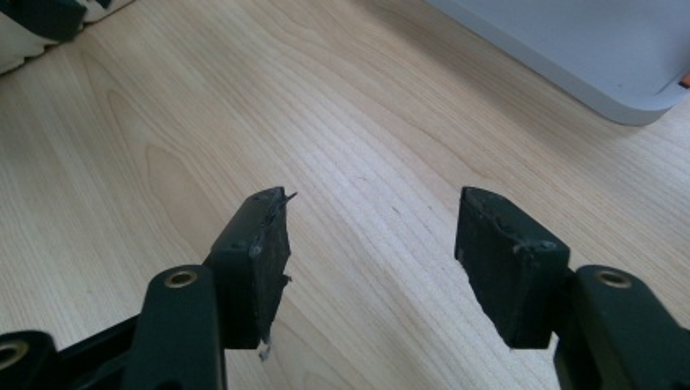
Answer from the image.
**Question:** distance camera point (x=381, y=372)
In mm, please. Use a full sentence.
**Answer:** Point (x=381, y=372) lies at roughly 151 millimeters from the camera.

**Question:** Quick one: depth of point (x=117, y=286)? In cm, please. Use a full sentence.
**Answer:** Point (x=117, y=286) lies at roughly 17.8 centimeters from the camera.

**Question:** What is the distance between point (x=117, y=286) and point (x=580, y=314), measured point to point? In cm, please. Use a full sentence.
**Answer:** Point (x=117, y=286) and point (x=580, y=314) sit about 19.6 centimeters from each other.

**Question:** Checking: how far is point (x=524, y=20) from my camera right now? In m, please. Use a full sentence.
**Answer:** From where the picture was taken, point (x=524, y=20) is about 0.217 meters away.

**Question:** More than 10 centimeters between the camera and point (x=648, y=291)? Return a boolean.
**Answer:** false

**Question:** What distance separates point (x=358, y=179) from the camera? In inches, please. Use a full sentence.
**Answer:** The z-distance from the camera to point (x=358, y=179) is 7.5 inches.

